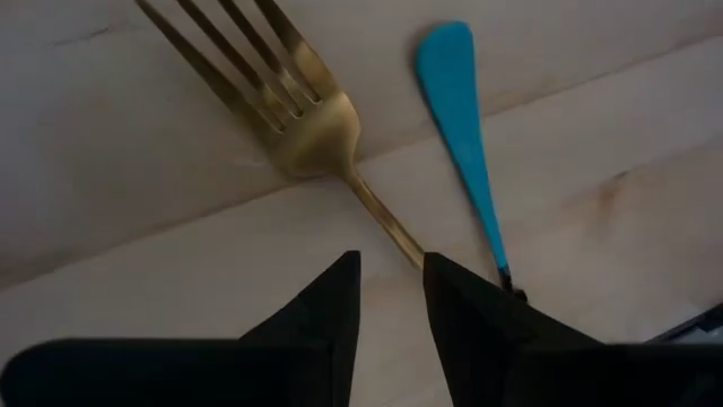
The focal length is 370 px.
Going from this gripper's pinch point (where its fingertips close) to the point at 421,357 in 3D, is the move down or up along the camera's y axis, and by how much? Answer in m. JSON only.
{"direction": "down", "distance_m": 0.061}

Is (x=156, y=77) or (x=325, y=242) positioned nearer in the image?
(x=156, y=77)

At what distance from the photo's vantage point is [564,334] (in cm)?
6.0

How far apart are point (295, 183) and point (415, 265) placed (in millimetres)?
65

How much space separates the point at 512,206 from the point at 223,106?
0.402 ft

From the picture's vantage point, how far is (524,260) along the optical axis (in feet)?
0.595

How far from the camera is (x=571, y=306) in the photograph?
21.7 cm

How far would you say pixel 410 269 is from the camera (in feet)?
0.515

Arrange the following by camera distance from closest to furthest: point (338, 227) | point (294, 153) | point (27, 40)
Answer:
point (27, 40), point (294, 153), point (338, 227)

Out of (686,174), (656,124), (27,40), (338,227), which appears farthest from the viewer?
(686,174)

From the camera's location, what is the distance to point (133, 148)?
9.8cm

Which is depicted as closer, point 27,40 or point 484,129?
point 27,40

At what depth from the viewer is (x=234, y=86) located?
0.099m

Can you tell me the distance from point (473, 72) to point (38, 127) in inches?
4.82

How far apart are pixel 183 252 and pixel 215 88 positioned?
2.12 inches

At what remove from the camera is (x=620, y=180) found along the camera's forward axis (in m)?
0.176

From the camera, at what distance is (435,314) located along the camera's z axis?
0.092 metres

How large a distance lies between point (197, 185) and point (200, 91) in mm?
28

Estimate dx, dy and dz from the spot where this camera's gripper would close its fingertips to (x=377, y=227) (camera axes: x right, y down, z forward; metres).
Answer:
(-0.005, -0.011, 0.030)

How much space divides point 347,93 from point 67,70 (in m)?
0.069

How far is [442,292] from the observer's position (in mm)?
86

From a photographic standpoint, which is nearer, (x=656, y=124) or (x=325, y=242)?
(x=325, y=242)

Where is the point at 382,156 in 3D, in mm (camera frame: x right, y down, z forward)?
(6, -17, 125)

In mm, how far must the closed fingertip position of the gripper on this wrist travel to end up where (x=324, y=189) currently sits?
37

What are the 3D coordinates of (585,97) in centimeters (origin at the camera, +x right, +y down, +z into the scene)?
(8.7, -4.3, 14.3)

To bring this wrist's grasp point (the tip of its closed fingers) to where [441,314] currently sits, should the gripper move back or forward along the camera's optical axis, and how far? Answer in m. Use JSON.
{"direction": "back", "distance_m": 0.022}

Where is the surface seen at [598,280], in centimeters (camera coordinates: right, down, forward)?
(13.8, 4.3, 21.3)
